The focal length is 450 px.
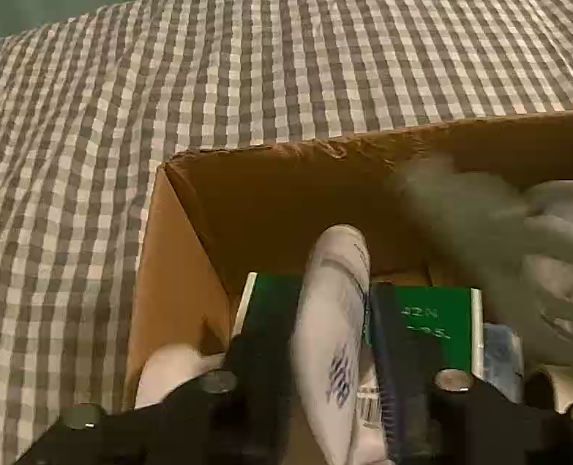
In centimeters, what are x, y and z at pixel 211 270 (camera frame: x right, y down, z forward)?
(-3.6, 1.9, 21.7)

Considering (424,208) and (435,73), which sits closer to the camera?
(424,208)

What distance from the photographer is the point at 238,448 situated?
0.07m

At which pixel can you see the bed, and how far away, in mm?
[18,194], 302 mm

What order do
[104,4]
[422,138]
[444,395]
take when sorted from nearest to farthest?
1. [444,395]
2. [422,138]
3. [104,4]

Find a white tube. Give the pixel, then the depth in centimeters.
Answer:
(334, 339), 9.4 centimeters

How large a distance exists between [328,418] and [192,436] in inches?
1.01

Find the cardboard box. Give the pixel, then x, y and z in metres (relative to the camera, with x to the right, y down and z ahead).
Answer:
(202, 209), at (-0.037, -0.010, 0.194)

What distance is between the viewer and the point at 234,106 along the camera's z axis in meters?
0.33

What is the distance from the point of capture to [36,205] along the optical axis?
0.957 ft

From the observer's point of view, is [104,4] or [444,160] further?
[104,4]

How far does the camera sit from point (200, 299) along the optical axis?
0.642 ft

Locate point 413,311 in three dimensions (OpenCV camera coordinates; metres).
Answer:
(0.045, 0.029, 0.156)

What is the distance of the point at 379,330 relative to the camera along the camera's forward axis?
0.10 metres

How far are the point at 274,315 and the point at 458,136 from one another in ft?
0.40

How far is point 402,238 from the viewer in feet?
0.71

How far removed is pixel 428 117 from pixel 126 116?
23.4cm

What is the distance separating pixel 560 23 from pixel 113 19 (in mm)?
492

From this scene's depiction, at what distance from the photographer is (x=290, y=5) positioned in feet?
1.31

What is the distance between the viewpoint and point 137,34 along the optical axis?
1.349 feet
